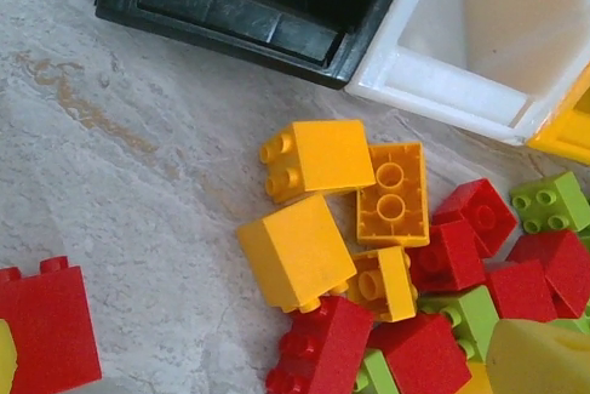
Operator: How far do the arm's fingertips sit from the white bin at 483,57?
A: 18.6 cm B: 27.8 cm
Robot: B
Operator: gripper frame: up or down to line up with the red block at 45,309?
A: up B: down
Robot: B
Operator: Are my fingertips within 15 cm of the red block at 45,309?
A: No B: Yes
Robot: B
